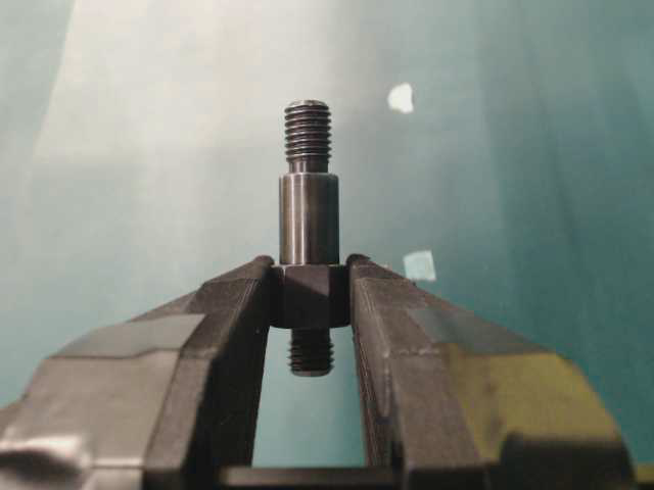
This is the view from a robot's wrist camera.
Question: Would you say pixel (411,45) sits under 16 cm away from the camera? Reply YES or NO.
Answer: NO.

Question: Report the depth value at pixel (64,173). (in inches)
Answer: Roughly 11.8 in.

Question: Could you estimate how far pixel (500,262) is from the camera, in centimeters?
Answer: Roughly 26.0 cm.

